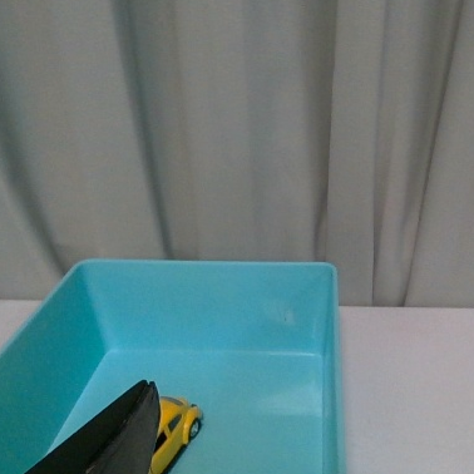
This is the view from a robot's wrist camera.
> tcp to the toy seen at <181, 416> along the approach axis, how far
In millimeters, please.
approximately 199 millimeters
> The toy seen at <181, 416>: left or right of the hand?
left
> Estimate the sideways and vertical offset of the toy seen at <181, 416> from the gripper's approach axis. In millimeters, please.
left by 105 millimeters and down by 211 millimeters
